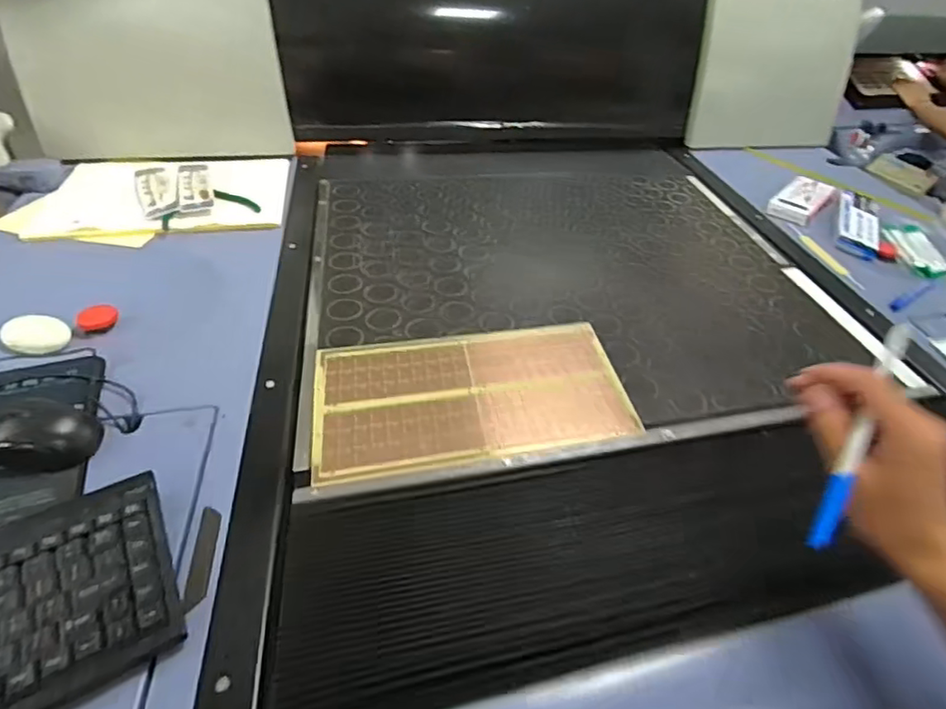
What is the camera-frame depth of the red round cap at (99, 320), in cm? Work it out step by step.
Opposite edges: (74, 323), (119, 318)
True size parallel to the image plane ≈ 5.4 cm
Size in pixels = √((119 − 74)² + (323 − 318)²) = 45 px
Focal length ≈ 580 px
Distance from the camera = focal length × true size / size in pixels = 580 × 5.4 / 45 = 69.6 cm
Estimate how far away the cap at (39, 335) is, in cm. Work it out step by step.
Opposite edges: (0, 334), (72, 334)
True size parallel to the image plane ≈ 8.5 cm
Size in pixels = 72 − 0 = 72 px
Distance from the camera = focal length × true size / size in pixels = 580 × 8.5 / 72 = 68.5 cm
